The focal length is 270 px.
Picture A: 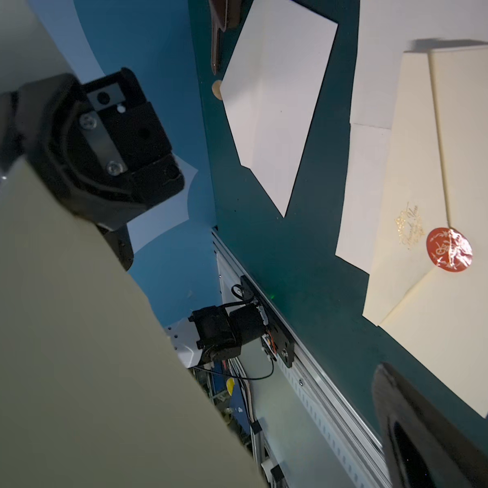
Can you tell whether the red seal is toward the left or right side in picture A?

Right

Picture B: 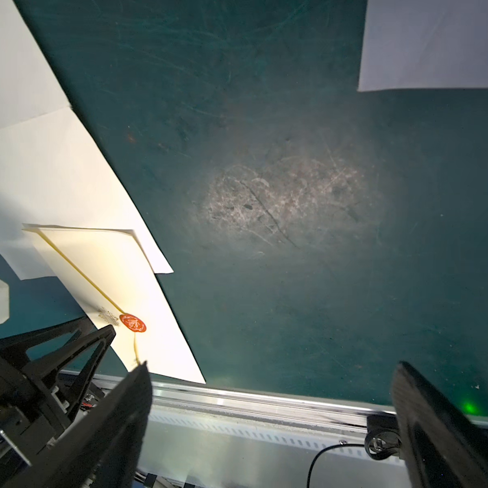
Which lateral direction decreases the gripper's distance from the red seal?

Left

